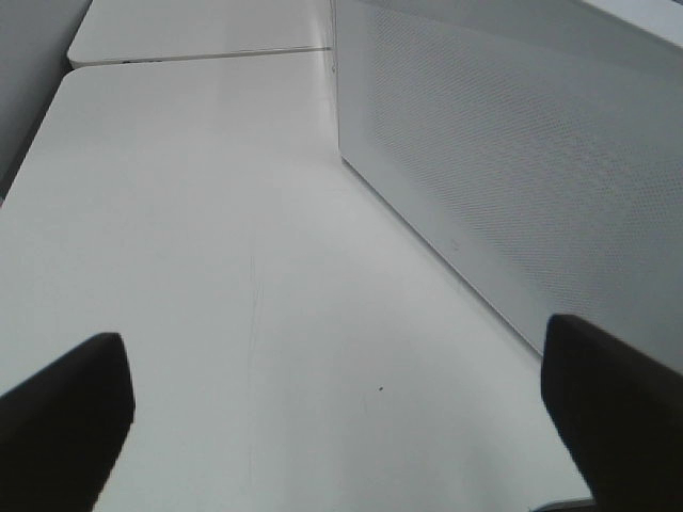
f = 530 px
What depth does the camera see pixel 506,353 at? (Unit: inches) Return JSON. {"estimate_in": 15.5}
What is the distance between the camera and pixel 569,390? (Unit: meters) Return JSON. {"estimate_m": 0.110}
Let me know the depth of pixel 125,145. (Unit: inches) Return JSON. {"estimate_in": 22.7}
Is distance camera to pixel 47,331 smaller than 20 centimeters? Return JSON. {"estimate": false}
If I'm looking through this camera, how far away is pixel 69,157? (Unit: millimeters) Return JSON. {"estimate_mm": 566}
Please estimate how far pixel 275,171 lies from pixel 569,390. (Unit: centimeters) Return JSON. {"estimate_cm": 45.3}
